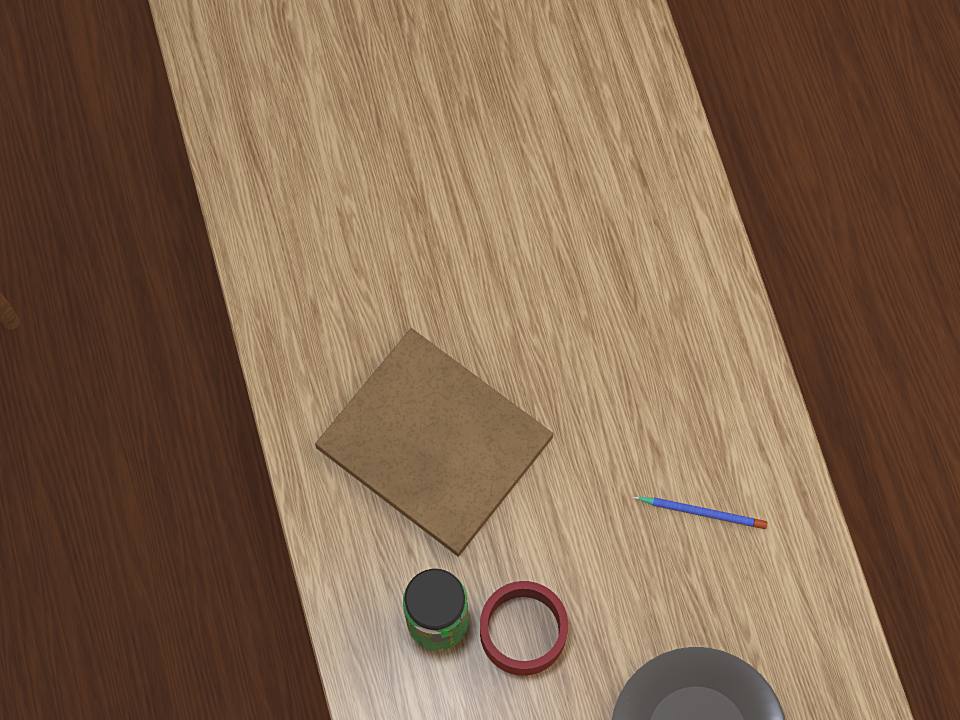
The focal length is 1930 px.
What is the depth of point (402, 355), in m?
2.13
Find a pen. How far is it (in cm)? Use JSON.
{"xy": [705, 512], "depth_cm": 209.4}
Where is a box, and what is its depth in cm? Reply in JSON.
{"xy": [434, 441], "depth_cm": 210.5}
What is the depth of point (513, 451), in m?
2.10
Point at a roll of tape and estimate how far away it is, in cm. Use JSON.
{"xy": [528, 592], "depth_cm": 204.8}
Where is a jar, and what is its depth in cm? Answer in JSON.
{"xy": [436, 609], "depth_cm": 193.6}
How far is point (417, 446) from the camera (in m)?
2.10
